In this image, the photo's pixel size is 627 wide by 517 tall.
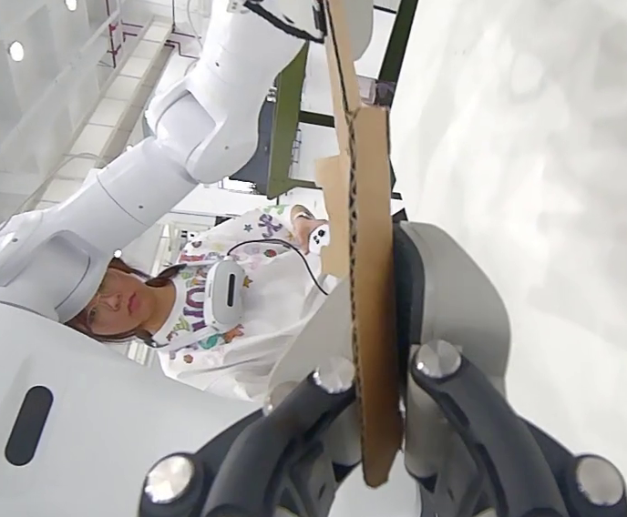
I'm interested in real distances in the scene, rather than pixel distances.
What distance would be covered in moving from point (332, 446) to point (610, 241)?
0.799 feet

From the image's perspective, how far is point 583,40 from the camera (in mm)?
264

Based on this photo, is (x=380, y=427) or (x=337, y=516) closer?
(x=380, y=427)

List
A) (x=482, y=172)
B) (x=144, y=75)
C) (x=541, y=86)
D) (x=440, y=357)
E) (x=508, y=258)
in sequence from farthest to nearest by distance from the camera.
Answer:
(x=144, y=75)
(x=482, y=172)
(x=508, y=258)
(x=541, y=86)
(x=440, y=357)

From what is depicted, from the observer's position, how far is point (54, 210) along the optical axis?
601 millimetres

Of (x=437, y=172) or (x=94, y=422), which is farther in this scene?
(x=437, y=172)

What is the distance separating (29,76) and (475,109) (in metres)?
6.362

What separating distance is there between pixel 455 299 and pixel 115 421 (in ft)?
1.485

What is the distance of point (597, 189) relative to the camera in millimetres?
252

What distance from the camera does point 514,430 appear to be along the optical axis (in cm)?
6.8

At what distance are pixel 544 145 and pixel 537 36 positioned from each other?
9.5 cm

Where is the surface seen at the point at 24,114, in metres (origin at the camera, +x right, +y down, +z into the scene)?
(-3.255, -1.651, 5.468)

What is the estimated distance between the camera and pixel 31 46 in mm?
5367

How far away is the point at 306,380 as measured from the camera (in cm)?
8.8

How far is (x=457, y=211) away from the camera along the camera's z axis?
47.6cm

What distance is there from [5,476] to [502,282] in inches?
17.31

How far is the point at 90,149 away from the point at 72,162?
0.267 metres

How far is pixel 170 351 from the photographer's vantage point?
1.045m

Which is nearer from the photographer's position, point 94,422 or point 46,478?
point 46,478

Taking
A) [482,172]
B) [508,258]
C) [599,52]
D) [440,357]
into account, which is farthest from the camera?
[482,172]

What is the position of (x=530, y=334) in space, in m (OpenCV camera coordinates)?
(0.173, 0.061, 0.327)

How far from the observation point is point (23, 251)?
0.574 m

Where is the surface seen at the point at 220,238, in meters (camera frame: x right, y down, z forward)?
(-0.230, -0.057, 1.160)
